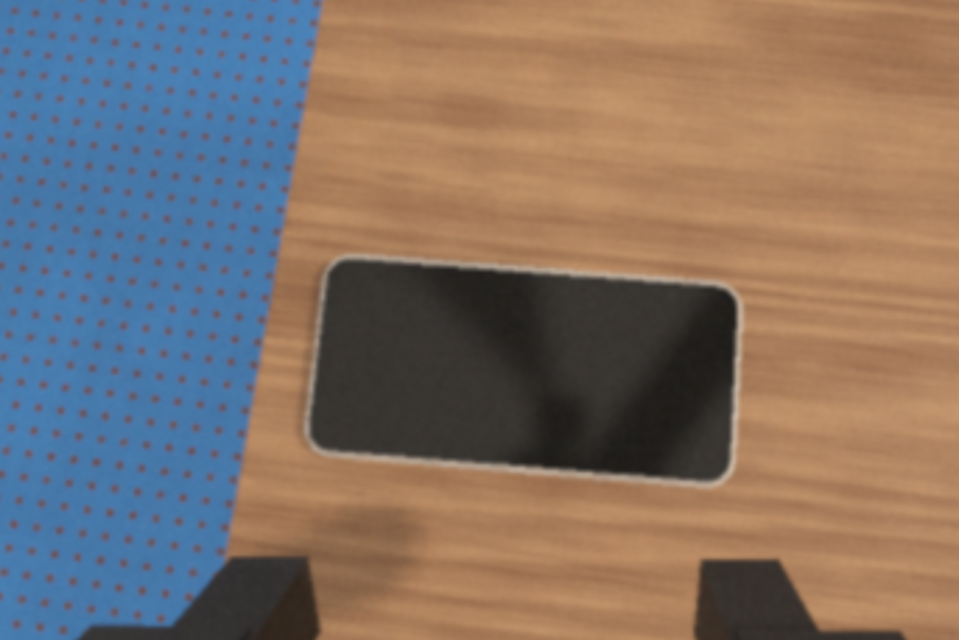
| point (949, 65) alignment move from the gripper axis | Right: 15.5 cm; up: 11.0 cm |
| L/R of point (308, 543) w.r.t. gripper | Left |
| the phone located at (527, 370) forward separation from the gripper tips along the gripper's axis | 9.8 cm |
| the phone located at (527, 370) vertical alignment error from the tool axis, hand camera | Up: 0.8 cm |
